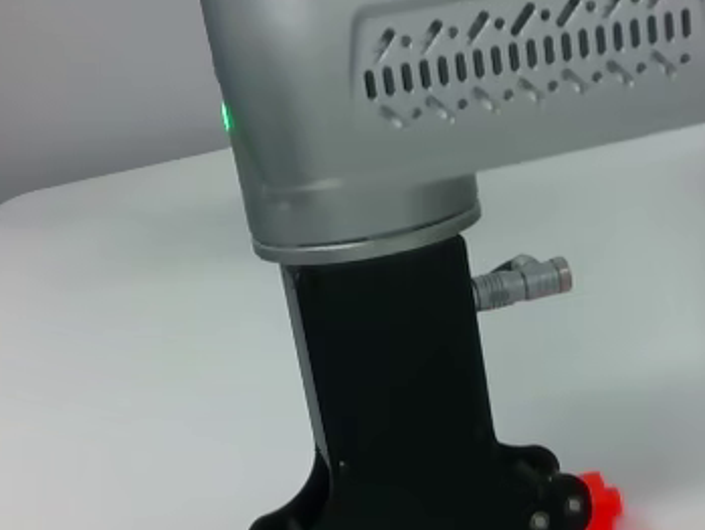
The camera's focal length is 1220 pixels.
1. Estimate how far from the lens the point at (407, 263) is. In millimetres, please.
around 267 mm
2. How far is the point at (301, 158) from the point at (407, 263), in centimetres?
around 3.6 cm
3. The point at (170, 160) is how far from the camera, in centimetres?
around 78.9 cm
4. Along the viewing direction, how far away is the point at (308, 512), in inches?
around 12.1 in
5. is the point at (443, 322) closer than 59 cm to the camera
yes
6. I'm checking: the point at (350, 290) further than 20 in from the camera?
no
